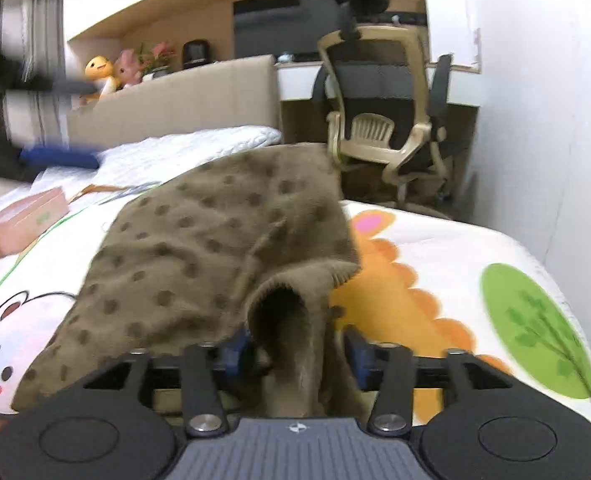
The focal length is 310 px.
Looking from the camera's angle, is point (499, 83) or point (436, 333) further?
point (499, 83)

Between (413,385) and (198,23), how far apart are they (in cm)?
214.1

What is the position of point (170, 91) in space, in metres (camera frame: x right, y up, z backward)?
(-0.610, 0.737, -1.337)

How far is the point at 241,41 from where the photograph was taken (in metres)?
1.476

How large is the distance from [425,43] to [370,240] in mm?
1375

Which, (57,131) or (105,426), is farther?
(57,131)

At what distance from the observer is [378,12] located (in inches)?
31.67

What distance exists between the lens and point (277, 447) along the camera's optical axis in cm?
4.8

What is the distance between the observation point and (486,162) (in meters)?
1.091

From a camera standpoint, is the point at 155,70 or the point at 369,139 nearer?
the point at 369,139

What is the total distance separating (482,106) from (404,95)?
1.144ft

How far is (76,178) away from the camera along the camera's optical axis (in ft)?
3.112

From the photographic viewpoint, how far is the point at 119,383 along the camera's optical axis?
0.073 m

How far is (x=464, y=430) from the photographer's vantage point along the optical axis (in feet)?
0.154

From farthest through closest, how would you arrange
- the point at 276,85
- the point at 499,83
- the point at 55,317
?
the point at 276,85 → the point at 499,83 → the point at 55,317

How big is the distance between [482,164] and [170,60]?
1.749m

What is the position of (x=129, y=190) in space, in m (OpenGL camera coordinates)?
(-0.333, 0.104, -0.566)

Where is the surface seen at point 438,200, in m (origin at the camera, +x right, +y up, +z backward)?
(0.717, 0.209, -1.464)

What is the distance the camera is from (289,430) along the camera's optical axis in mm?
53

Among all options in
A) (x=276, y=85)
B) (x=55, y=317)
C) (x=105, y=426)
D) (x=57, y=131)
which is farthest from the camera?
(x=57, y=131)

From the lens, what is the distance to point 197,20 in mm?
1545

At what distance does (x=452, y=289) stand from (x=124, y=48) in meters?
2.480

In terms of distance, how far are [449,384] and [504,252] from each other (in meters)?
0.272
